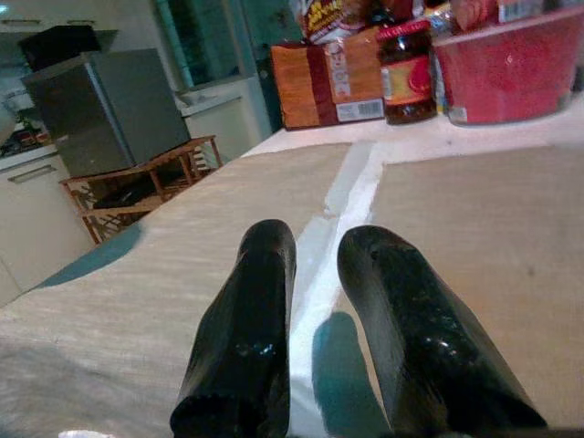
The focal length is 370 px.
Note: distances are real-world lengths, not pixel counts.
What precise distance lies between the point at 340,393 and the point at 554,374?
5.5 centimetres

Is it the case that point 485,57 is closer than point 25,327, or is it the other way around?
point 25,327

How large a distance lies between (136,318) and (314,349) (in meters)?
0.094

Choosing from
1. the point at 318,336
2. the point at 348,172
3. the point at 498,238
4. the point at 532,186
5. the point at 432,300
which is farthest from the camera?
the point at 348,172

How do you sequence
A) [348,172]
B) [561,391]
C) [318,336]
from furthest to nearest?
[348,172] > [318,336] > [561,391]

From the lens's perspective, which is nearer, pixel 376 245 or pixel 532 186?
pixel 376 245

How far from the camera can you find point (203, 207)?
312 millimetres

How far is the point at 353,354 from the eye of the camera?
0.374 feet

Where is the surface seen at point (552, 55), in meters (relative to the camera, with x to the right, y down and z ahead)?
(0.219, -0.135, 0.310)

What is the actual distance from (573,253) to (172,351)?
0.524ft

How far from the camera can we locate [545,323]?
0.111 m

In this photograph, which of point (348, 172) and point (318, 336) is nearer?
point (318, 336)

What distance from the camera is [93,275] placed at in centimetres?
23.1

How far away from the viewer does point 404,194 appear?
231mm

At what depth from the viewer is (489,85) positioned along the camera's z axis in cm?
33.1

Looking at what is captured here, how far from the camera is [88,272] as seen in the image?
0.238 meters

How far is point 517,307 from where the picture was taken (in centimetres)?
12.0

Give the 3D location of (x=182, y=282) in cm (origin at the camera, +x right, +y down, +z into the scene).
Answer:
(-5.7, 3.5, 19.4)

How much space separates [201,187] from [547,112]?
1.068 ft

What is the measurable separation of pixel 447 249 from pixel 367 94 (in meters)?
0.370

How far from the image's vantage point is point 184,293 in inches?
7.16

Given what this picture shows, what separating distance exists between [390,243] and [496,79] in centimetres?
31.7

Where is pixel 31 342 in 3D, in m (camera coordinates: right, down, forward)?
(-0.128, 0.062, 0.182)
